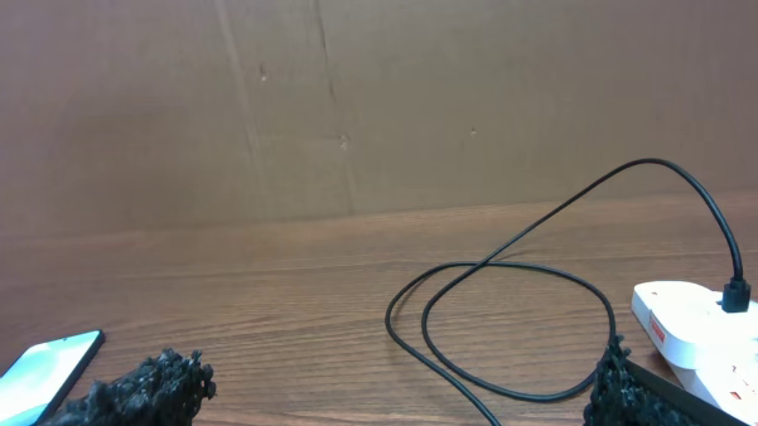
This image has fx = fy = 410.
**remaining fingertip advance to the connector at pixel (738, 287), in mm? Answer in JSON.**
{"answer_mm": 155}

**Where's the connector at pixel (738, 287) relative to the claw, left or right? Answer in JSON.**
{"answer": "right"}

